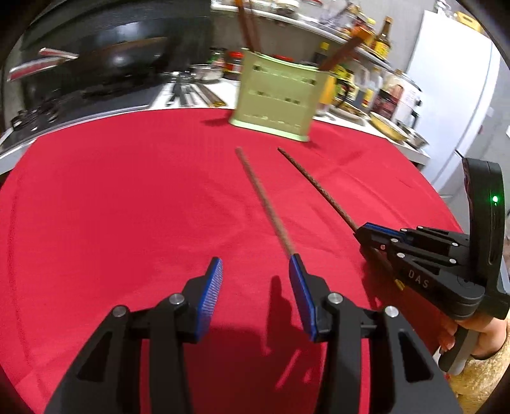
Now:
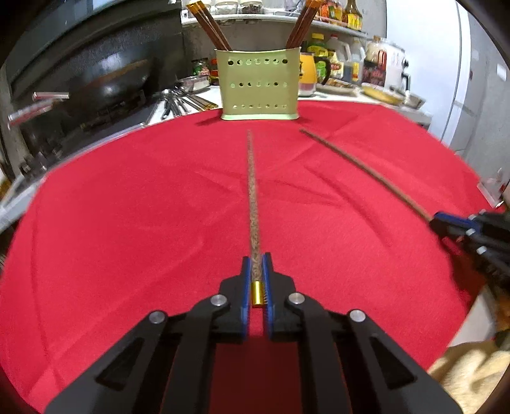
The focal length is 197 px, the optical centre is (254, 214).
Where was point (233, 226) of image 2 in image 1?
[234, 260]
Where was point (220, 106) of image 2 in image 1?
[230, 106]
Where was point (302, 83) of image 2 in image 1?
[318, 103]
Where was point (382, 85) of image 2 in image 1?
[390, 118]
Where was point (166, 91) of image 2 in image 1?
[176, 73]
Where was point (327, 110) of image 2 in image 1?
[335, 137]
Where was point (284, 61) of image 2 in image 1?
[312, 82]
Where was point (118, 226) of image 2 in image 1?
[107, 231]
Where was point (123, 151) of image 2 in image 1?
[120, 134]
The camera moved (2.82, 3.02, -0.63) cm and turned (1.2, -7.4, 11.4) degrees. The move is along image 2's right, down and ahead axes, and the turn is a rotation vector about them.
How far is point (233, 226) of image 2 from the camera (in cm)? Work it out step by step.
Match in image 1: (234, 260)
Lens distortion: small
Corrected for the turn = (234, 260) rotated by (-1.2, 7.4, -11.4) degrees = (269, 265)
Parallax in y = 265 − 226 = 39 px
Pixels from centre = 265 − 214 = 51 px
Depth = (focal length × move down − pixels from centre × move ahead) ÷ parallax = (197 × 3.02 − 51 × (-0.63)) ÷ 39 = (594.94 − (-32.13)) ÷ 39 = 627.07 ÷ 39 = 16.1 cm
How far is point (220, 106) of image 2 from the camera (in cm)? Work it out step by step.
Match in image 1: (230, 106)
Lens distortion: too large to triangulate
Depth ≈ 40.6 cm
